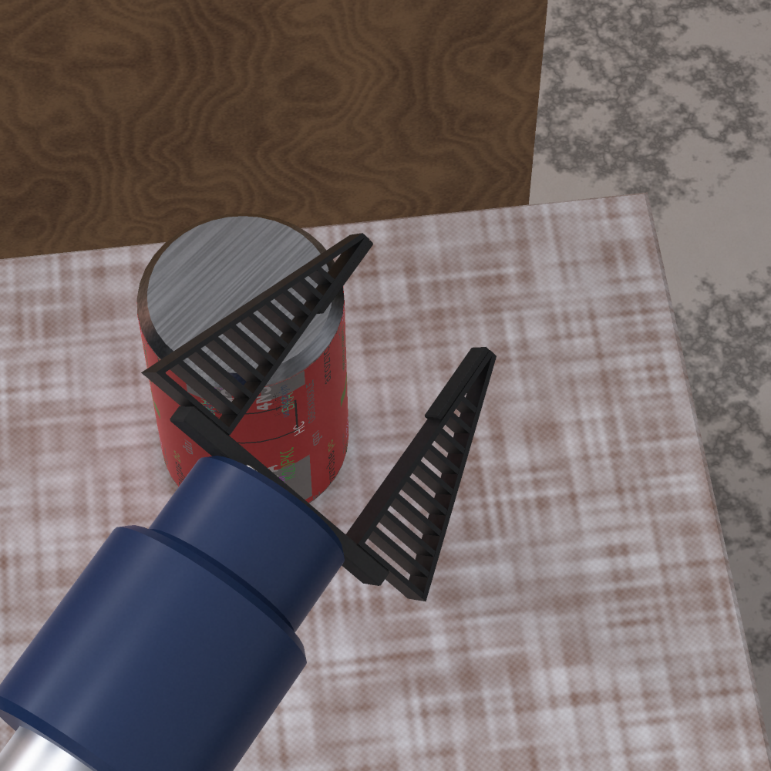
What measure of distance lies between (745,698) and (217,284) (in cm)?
25.0

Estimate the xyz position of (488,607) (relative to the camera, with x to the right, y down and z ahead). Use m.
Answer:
(0.039, 0.085, 0.868)

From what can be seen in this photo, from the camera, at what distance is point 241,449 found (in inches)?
27.80

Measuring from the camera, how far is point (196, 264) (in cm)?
81.5

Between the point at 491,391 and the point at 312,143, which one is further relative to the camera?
the point at 312,143

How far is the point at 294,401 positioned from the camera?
2.667 feet

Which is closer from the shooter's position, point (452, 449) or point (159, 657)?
point (159, 657)

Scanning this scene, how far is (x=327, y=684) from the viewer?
85.3 centimetres

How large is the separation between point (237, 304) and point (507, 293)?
0.168m

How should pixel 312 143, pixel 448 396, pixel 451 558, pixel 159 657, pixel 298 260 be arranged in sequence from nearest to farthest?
pixel 159 657 < pixel 448 396 < pixel 298 260 < pixel 451 558 < pixel 312 143

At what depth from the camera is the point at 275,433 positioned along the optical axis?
32.53 inches

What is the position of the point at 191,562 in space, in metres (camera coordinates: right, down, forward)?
(-0.057, 0.052, 0.674)

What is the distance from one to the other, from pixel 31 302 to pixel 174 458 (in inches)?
4.49

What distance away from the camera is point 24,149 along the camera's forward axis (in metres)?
1.315

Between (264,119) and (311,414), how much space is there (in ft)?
1.697

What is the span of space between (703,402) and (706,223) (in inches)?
6.07

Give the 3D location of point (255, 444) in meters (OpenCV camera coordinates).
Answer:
(-0.047, 0.021, 0.830)

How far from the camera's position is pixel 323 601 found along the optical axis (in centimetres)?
87.0

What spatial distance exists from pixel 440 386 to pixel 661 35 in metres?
0.937

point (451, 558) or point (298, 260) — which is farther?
point (451, 558)

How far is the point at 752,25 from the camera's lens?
179.6 cm

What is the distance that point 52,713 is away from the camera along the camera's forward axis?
0.659 m

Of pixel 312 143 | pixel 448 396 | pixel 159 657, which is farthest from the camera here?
pixel 312 143
